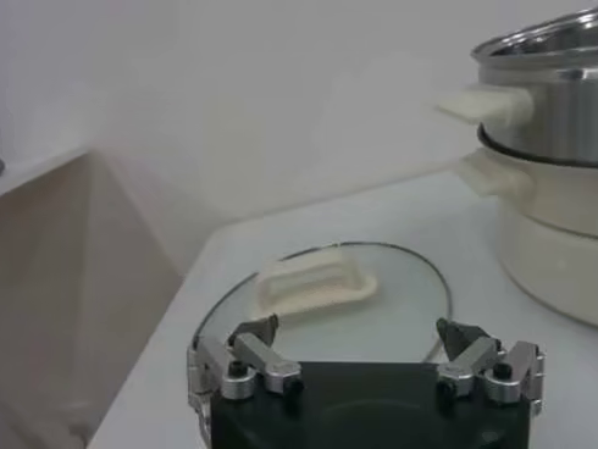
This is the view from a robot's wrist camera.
Tell me the width of the curved white handle located at (313, 281) in the real world. (Unit: cm)

5.4

Measure longest side of the curved white handle located at (313, 281). (Unit: cm)

10.7

Can you estimate how far the curved white handle located at (313, 281) is from the lid located at (356, 295) (cm)?

4.7

